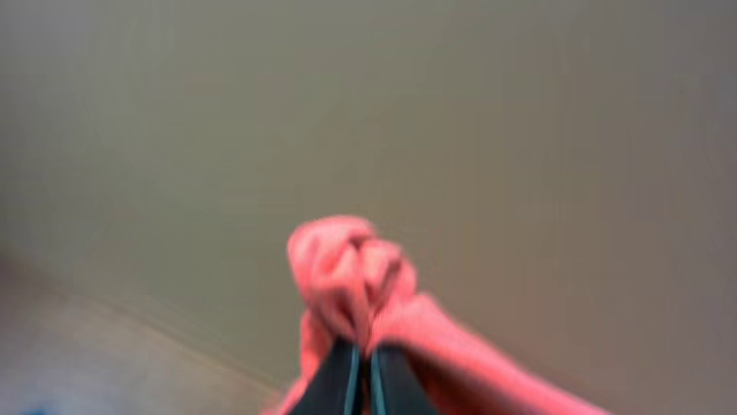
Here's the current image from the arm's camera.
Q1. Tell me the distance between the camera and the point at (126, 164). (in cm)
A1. 53.9 centimetres or so.

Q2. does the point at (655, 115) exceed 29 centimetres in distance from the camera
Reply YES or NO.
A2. YES.

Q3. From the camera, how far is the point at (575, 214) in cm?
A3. 45.1 centimetres, roughly.

